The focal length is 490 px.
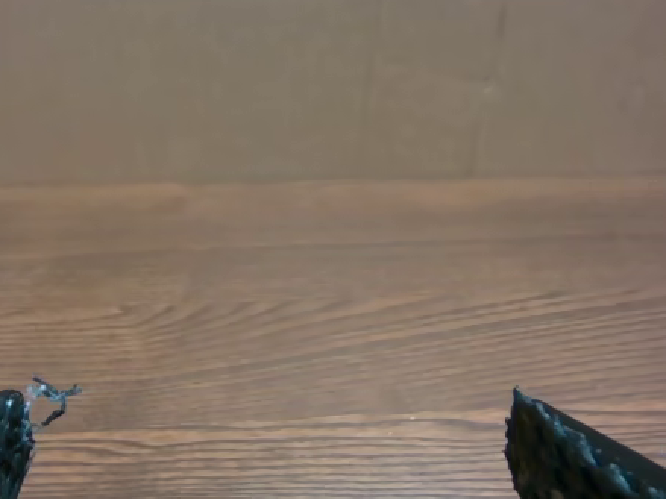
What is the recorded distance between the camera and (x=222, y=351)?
0.348 meters

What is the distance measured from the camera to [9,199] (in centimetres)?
53.2

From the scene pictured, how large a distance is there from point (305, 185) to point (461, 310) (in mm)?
274

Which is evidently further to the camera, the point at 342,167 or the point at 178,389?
the point at 342,167

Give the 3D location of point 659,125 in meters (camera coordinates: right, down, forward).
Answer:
(0.417, -0.161, 0.681)

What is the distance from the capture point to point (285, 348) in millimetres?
357

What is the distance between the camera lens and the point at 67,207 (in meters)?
0.525

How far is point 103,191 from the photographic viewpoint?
1.859 ft

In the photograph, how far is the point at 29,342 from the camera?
0.339 meters

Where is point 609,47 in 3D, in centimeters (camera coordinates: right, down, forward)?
(32.5, -24.0, 61.9)

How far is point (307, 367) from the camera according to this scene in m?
0.342

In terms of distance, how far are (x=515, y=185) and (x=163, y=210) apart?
433 mm

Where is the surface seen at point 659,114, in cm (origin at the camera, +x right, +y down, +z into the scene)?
(41.3, -17.2, 67.3)

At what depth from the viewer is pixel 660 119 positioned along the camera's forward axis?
676 millimetres

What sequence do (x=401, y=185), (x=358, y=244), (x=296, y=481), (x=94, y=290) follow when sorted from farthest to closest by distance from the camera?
(x=401, y=185), (x=358, y=244), (x=94, y=290), (x=296, y=481)

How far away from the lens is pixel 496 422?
0.316m

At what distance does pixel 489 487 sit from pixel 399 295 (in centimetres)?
17.6

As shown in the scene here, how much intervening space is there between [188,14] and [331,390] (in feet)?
1.400

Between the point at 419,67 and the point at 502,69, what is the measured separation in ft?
0.335

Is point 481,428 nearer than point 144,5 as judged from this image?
Yes

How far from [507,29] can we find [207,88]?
13.88 inches

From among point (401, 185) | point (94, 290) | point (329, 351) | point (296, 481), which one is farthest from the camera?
point (401, 185)

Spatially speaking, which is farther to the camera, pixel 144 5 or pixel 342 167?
pixel 342 167
